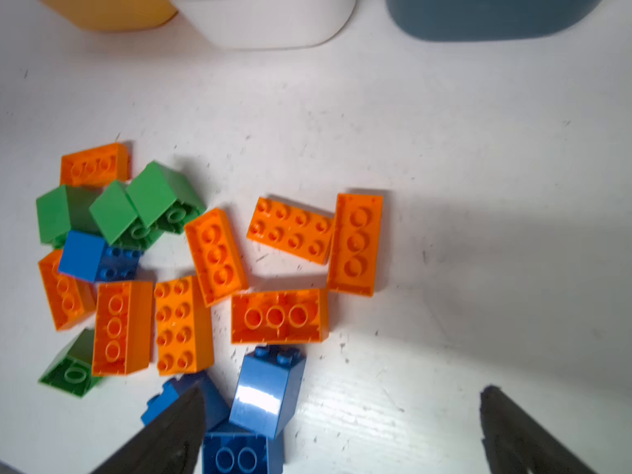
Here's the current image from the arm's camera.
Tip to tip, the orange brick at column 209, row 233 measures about 6.3 cm.
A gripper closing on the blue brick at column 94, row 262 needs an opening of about 2.9 cm.
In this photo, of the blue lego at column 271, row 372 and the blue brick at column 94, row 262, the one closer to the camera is the blue lego.
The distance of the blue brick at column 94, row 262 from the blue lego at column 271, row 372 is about 16.1 cm.
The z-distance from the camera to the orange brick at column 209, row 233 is 21.7 cm.
